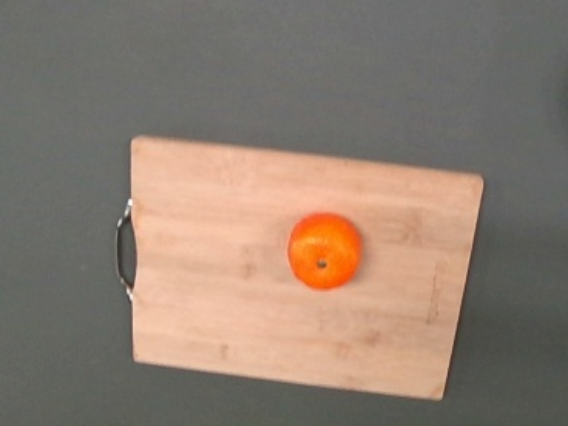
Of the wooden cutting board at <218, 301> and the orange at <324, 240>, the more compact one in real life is the orange.
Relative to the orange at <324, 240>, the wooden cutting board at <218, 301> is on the left in the image.
